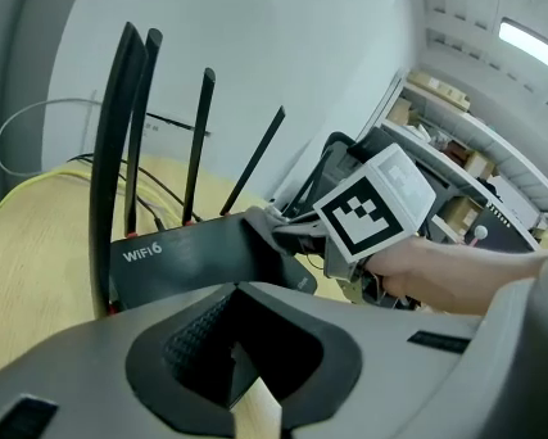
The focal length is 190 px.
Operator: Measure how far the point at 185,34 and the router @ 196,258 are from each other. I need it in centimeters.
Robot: 43.9 cm
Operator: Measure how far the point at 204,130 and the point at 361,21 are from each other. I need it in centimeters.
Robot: 88.1 cm
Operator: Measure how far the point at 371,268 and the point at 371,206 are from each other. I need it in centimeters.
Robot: 7.2 cm
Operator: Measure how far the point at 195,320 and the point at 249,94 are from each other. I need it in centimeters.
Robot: 57.1 cm
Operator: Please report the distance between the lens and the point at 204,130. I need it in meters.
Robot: 0.164 m
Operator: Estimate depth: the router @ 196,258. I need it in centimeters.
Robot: 20.6 cm
